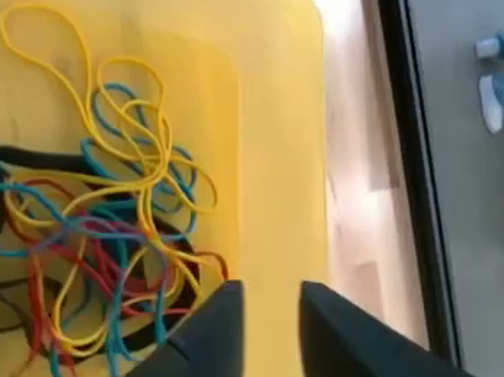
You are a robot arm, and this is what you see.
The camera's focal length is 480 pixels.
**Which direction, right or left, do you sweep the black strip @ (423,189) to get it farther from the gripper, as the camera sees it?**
right

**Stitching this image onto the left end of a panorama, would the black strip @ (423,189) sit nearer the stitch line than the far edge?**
yes

